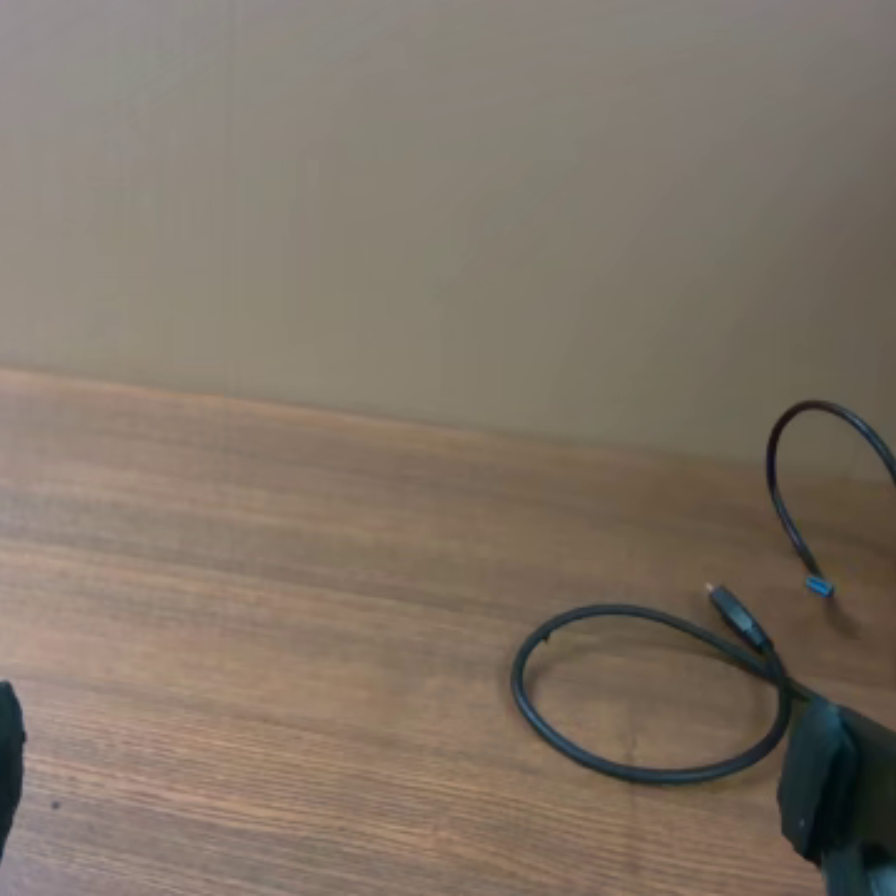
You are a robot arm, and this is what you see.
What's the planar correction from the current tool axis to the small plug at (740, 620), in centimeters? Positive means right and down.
16.7, 18.5

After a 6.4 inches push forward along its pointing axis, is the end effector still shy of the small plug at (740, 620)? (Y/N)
Y

